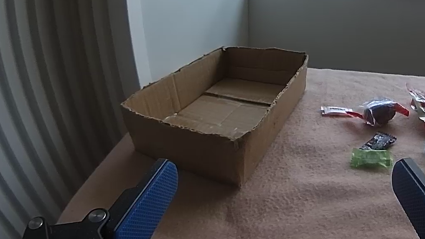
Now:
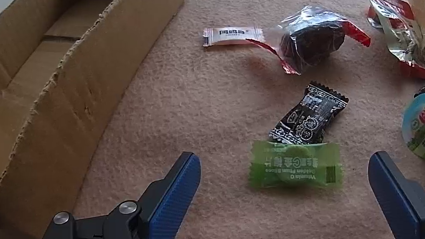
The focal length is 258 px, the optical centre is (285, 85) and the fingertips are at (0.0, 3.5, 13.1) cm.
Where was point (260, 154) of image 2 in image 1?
[356, 153]
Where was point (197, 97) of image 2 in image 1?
[322, 134]
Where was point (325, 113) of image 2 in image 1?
[385, 141]
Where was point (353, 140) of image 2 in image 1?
[398, 154]
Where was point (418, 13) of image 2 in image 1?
out of view
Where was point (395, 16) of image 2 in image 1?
[424, 101]
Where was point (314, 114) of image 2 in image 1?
[380, 141]
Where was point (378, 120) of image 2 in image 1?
[411, 148]
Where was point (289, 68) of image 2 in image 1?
[368, 121]
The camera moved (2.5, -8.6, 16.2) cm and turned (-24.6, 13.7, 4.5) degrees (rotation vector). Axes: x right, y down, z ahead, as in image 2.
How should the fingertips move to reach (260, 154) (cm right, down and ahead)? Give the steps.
Match in image 1: (356, 153)
Lens distortion: small
With the camera's turn undone = (356, 153) rotated by (24.6, -13.7, -4.5) degrees = (292, 36)
Shift in y = 36 - 154 = -118 px
Pixels from centre = 36 - 85 = -49 px
Depth = (focal length · move down - pixels from centre · move ahead) / shift = (258 · (-8.6) - (-49) · 16.2) / (-118) = (-2218.8 - (-793.8)) / (-118) = -1425 / (-118) = 12.1 cm
Right of the camera ≈ -1.2 cm
Down from the camera ≈ 3.4 cm
From the fingertips = (right, down, depth) - fingertips = (-1.2, 3.4, 12.1) - (0.0, 3.5, 13.1) = (-1.2, -0.1, -1.0) cm
Is that point where the fingertips would close? yes
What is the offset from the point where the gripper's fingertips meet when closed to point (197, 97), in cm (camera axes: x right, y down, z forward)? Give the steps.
Match in image 1: (322, 134)
Lens distortion: small
With the camera's turn undone = (322, 134) rotated by (24.6, -13.7, -4.5) degrees = (258, 20)
Shift in y = 20 - 97 = -77 px
Pixels from centre = 20 - 85 = -65 px
Depth = (focal length · move down - pixels from centre · move ahead) / shift = (258 · (-8.6) - (-65) · 16.2) / (-77) = (-2218.8 - (-1053)) / (-77) = -1165.8 / (-77) = 15.1 cm
Right of the camera ≈ -5.4 cm
Down from the camera ≈ 0.8 cm
From the fingertips = (right, down, depth) - fingertips = (-5.4, 0.8, 15.1) - (0.0, 3.5, 13.1) = (-5.4, -2.7, 2.0) cm
Is that point where the fingertips would close? no
